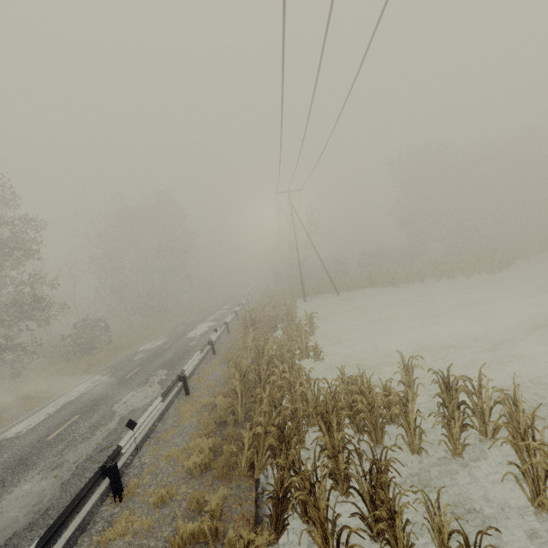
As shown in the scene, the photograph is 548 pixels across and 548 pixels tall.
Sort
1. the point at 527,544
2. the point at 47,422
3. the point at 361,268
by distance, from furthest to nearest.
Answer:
the point at 361,268
the point at 47,422
the point at 527,544

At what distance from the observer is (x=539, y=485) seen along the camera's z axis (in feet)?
14.7

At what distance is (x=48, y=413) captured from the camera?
39.5 ft

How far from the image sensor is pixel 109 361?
19.6m

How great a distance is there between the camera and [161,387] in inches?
485

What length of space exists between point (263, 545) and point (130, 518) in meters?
3.10

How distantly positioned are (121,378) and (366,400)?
13332 millimetres

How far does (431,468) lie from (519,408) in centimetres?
223

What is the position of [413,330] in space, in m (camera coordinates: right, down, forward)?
(7.73, 3.12, 15.22)

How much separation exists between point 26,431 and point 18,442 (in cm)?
94

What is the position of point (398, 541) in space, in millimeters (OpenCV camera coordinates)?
(1831, 3933, 4027)

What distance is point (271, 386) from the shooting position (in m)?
8.02

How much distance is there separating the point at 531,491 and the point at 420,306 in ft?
52.3

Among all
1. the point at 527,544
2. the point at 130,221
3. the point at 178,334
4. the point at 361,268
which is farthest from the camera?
the point at 361,268

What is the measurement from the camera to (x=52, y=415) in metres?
11.6

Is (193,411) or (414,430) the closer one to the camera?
(414,430)

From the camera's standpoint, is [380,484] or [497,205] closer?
[380,484]

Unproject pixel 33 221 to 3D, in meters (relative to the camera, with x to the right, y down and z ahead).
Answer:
(-15.75, -3.45, 17.97)

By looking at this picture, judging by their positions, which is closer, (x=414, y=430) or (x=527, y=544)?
(x=527, y=544)

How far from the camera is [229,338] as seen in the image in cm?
1964
